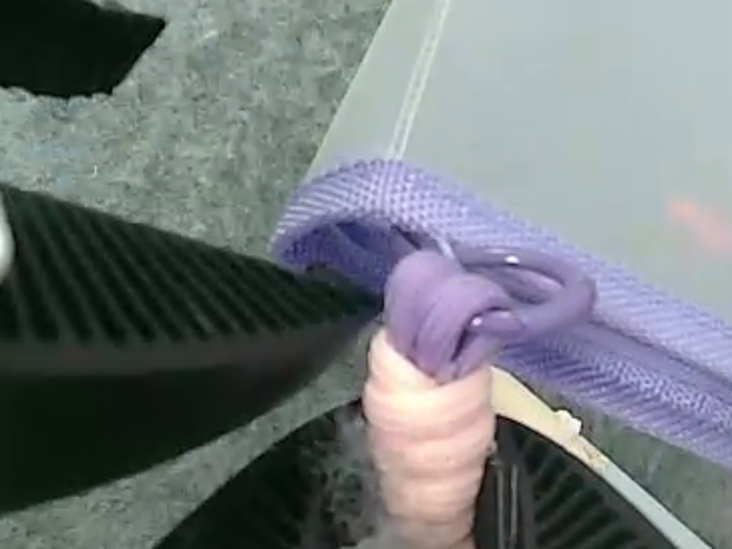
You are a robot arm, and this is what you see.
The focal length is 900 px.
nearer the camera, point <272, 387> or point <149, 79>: Point <272, 387>.
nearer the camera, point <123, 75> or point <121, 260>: Point <121, 260>.
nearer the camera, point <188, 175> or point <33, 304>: Point <33, 304>.
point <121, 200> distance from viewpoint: 26.5 centimeters.
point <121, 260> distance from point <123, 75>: 5.7 centimeters.
